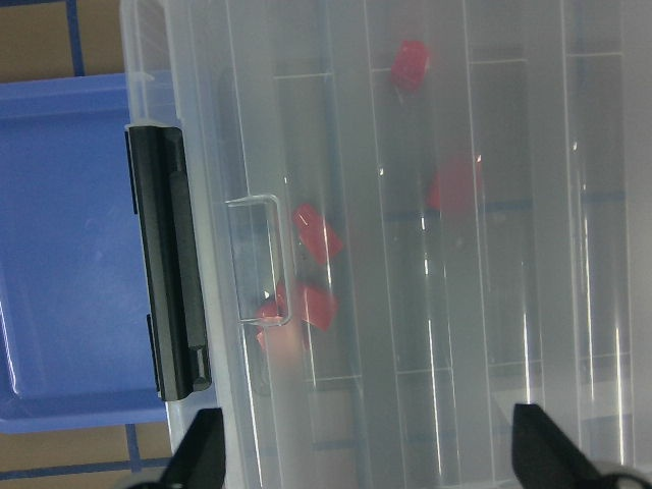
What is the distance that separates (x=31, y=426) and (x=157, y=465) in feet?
0.43

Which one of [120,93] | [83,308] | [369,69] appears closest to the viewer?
[369,69]

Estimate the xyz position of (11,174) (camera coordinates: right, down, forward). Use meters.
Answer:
(-0.309, -0.070, 0.459)

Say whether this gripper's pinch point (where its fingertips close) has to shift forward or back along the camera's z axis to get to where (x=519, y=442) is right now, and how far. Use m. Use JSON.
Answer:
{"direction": "back", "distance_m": 0.020}

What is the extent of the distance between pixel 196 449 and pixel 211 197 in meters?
0.20

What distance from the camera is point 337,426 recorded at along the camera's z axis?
31.1 centimetres

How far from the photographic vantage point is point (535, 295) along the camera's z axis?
30.1 cm

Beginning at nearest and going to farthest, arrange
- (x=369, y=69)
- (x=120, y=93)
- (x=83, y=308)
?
(x=369, y=69)
(x=120, y=93)
(x=83, y=308)

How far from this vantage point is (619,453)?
0.31 m

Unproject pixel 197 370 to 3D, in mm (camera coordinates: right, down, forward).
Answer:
(-87, 82, 315)

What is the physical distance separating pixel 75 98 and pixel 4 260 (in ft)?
0.58

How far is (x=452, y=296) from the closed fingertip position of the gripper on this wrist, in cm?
15.8

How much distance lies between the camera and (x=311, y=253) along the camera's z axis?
0.30m

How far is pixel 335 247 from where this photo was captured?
298 millimetres

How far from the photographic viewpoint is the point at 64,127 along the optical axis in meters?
0.46

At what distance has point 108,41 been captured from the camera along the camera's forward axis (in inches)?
17.71

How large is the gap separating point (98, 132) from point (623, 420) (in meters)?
0.50

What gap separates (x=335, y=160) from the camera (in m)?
0.29

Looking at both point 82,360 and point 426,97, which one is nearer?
point 426,97

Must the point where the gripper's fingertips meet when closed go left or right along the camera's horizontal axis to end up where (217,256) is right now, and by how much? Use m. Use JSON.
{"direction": "left", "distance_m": 0.083}

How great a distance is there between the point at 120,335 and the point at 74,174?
0.543ft

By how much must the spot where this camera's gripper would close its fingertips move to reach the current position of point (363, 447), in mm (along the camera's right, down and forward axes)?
(10, 76, 152)

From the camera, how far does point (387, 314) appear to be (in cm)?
30.2

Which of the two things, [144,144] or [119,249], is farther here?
[119,249]

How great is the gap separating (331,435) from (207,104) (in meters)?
0.23

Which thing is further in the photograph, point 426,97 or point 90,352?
point 90,352

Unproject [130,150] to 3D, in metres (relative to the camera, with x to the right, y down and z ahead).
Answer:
(-0.125, -0.061, 0.298)
